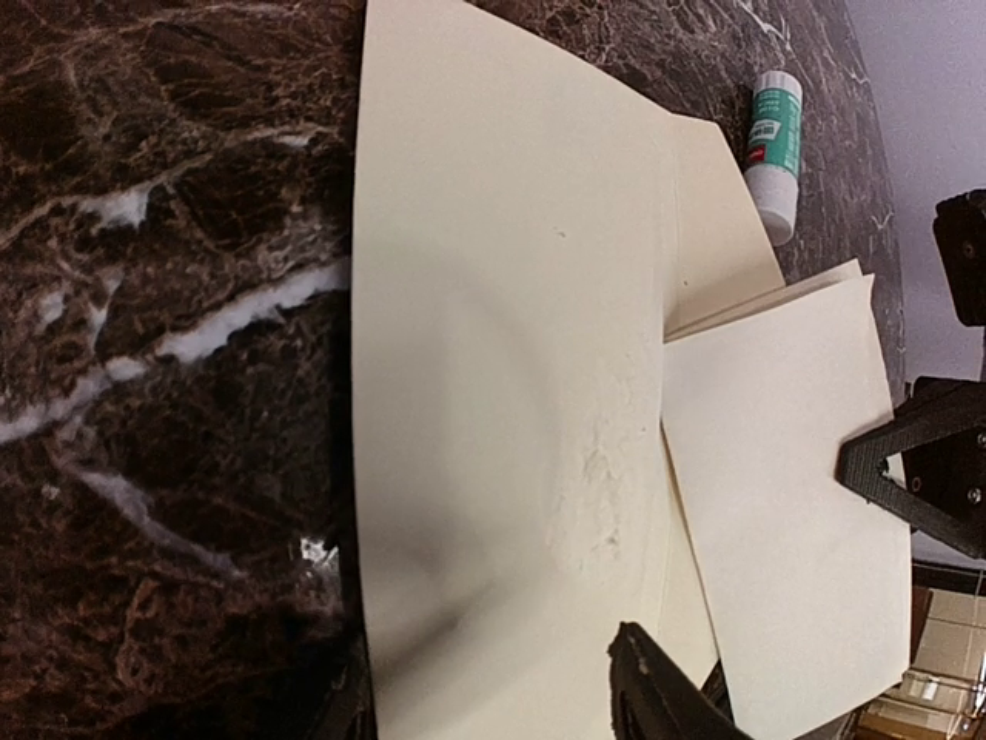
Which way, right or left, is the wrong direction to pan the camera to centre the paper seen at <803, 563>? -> left
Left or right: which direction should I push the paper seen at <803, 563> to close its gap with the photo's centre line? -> left
